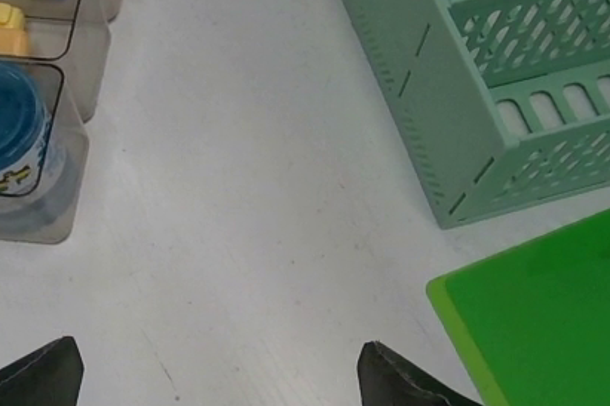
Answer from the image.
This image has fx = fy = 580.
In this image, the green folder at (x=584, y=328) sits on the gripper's right.
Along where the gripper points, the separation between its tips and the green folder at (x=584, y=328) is 10.6 centimetres.
